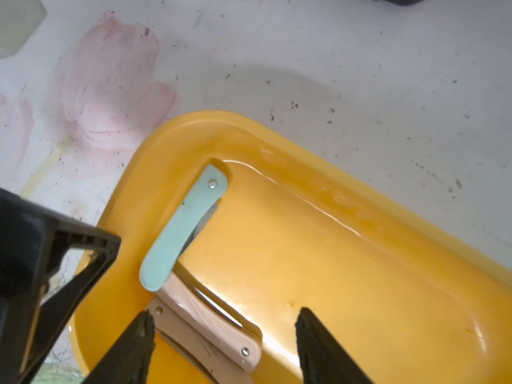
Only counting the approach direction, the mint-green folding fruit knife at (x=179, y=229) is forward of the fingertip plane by 8.2 cm.
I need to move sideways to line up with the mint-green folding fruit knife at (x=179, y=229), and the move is 3.2 cm left.
